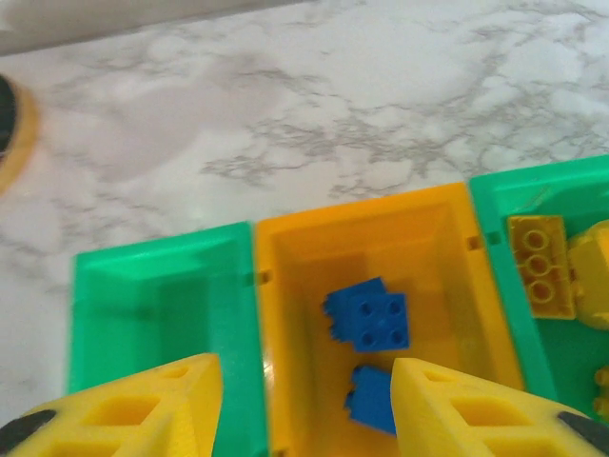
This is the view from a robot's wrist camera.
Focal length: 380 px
How far do you reckon the orange bin near 433,243 is from the spot at 454,124?
Answer:
10.1 centimetres
Need to know the nearer one: the spot at 454,124 or the spot at 358,398.
Answer:
the spot at 358,398
whether the spot at 155,165 is farther from the viewer than the spot at 236,305
Answer:
yep
distance from camera to the spot at 357,151?
Answer:
30.3 centimetres
what is distance of the spot at 520,109 to the camera
Answer:
28.5 centimetres
please estimate depth for the orange bin near 433,243
Answer:
26.2 centimetres
What's the z-distance of the spot at 315,275 from the camera?
Answer:
27.8 centimetres
